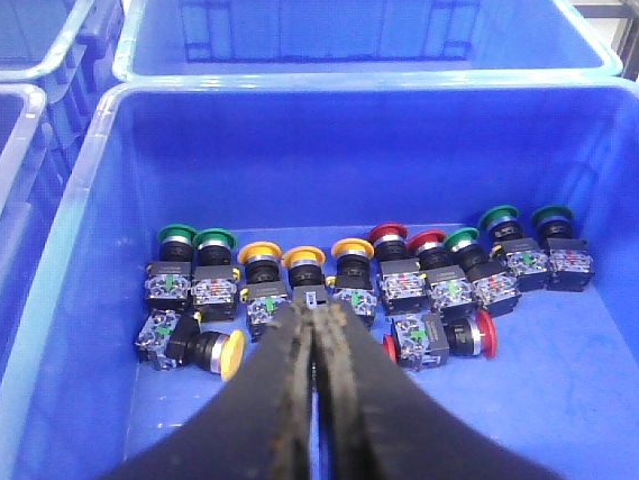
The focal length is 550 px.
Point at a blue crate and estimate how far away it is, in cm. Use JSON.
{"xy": [428, 23], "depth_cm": 71.9}
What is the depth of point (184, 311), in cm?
44.2
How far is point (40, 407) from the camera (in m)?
0.26
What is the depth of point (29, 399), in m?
0.24
